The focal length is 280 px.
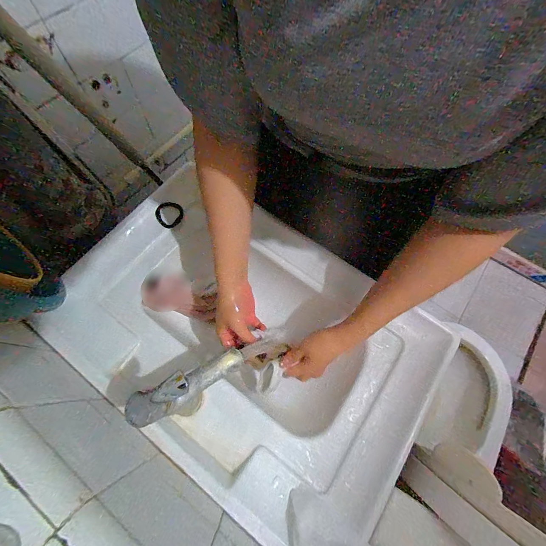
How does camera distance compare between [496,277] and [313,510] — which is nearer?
[313,510]

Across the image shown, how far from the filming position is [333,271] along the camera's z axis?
50.7 cm

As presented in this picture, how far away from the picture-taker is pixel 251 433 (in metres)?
0.418

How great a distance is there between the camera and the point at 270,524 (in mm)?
355

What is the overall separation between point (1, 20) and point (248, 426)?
697 millimetres

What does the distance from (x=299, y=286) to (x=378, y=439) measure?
276 mm

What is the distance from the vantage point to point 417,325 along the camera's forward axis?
18.65 inches

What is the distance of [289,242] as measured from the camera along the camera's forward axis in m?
0.520

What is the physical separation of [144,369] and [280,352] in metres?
0.217

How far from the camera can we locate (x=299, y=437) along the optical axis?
0.420 m

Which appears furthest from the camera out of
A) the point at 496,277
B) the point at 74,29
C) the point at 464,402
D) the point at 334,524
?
the point at 74,29

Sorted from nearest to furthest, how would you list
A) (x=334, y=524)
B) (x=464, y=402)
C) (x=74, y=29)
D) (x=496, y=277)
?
(x=334, y=524) → (x=496, y=277) → (x=464, y=402) → (x=74, y=29)

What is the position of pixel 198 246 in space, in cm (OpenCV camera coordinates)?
(-14.6, -5.1, 55.0)

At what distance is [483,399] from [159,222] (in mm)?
638

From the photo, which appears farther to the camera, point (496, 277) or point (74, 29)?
point (74, 29)

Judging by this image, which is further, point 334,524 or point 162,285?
point 162,285

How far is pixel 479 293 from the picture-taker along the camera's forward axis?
1.410 ft

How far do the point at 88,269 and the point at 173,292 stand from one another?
0.145m

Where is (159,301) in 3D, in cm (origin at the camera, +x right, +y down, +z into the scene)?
(-20.1, 5.1, 49.9)

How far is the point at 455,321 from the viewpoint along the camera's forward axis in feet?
1.450

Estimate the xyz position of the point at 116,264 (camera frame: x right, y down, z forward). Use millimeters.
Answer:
(-279, -16, 504)

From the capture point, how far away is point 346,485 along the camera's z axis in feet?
1.267

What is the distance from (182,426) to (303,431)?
181 millimetres
